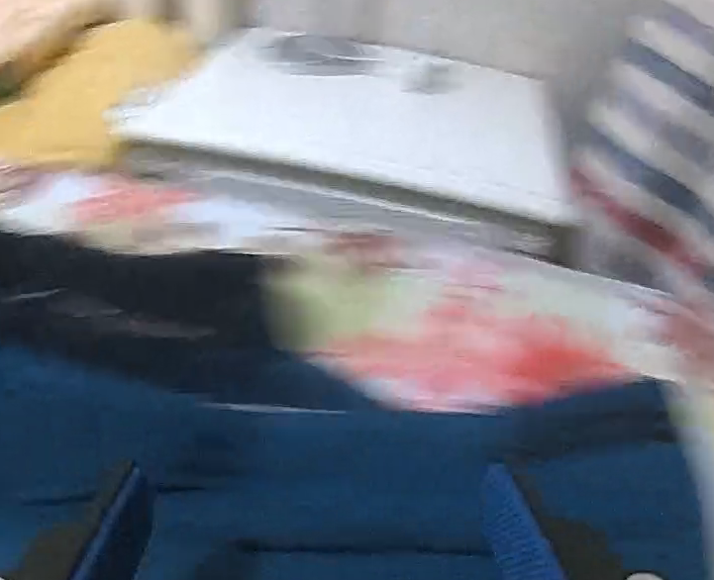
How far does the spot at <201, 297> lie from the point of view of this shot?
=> About 24.1 cm.
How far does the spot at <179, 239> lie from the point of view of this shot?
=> About 29.7 cm.
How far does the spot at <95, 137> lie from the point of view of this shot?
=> About 67.9 cm.
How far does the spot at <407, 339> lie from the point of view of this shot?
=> About 26.9 cm.
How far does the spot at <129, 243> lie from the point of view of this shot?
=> About 29.0 cm.
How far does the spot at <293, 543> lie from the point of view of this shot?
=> About 16.5 cm.
